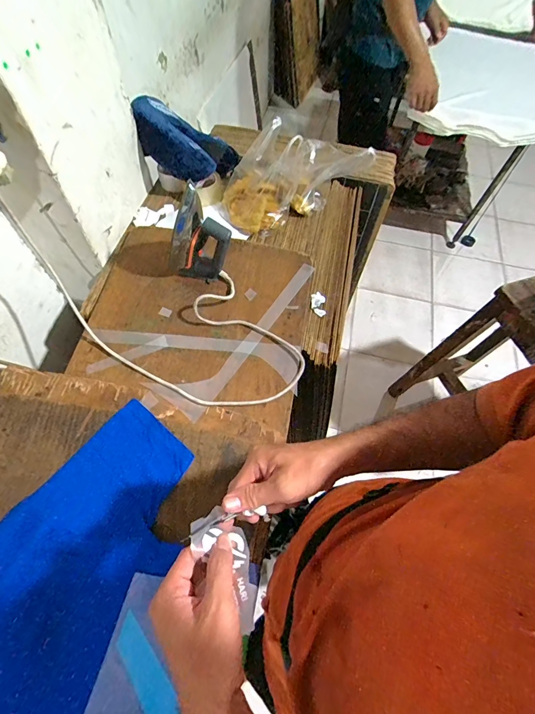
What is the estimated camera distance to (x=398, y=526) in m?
0.29

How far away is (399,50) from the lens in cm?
117.5

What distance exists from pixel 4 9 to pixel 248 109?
6.345 ft

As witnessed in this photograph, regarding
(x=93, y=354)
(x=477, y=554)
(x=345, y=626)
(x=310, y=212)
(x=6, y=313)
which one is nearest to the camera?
(x=477, y=554)

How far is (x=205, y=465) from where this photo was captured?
1.974 feet

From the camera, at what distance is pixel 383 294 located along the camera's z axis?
6.016 ft

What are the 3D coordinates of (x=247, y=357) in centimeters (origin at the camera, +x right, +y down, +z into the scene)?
(-4.0, 0.2, 70.8)

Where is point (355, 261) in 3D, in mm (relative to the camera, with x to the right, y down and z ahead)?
(308, -330, 1210)

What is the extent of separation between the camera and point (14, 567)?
527 millimetres

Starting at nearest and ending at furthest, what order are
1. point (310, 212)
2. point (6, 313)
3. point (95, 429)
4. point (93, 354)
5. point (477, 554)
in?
point (477, 554) → point (95, 429) → point (93, 354) → point (6, 313) → point (310, 212)

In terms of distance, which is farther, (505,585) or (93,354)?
(93,354)

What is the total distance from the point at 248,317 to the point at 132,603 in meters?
0.53

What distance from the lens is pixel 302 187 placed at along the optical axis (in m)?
0.89

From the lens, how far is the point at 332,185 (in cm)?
102.2

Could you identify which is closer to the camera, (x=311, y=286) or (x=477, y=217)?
(x=311, y=286)

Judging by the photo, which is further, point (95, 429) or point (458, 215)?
point (458, 215)

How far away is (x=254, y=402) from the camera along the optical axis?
662mm

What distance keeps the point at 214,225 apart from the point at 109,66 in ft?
1.27

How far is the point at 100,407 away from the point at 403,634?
0.58m

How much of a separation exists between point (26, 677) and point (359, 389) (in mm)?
1355

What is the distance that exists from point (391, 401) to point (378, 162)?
96.2 centimetres

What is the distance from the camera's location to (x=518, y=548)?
7.85 inches

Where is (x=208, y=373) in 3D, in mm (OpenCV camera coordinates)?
(-116, 33, 686)
